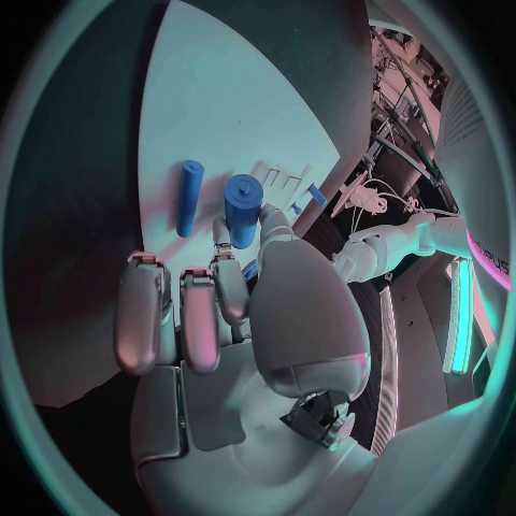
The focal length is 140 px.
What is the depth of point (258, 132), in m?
0.10
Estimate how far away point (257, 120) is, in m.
0.10
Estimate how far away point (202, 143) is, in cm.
8.1
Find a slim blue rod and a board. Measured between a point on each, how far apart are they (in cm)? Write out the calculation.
Slim blue rod: at (188, 197), depth ≈ 8.7 cm
Board: at (215, 98), depth ≈ 6.4 cm
Difference across the image ≈ 4.8 cm
Depth difference = 8.7 − 6.4 = 2.3 cm
Distance = √(difference across the image² + depth difference²) = √(4.8² + 2.3²) = 5.3 cm
